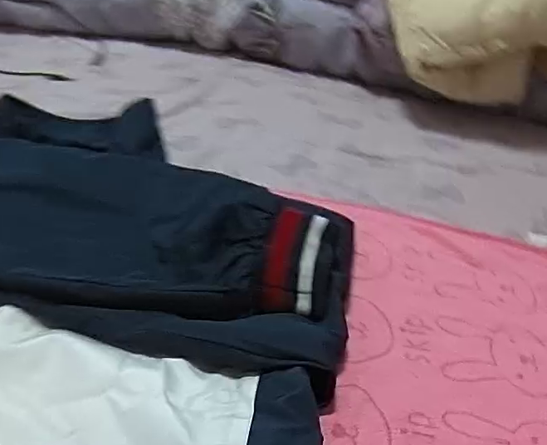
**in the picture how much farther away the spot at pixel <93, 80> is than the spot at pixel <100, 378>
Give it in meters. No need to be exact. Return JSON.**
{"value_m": 0.49}

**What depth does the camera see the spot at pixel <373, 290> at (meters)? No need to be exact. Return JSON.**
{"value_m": 0.46}

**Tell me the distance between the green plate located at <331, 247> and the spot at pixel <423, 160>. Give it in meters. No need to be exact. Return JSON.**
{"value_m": null}

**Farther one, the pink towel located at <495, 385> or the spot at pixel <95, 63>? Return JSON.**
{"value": "spot at pixel <95, 63>"}

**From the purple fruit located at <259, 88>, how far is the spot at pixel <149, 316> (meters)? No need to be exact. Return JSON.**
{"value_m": null}

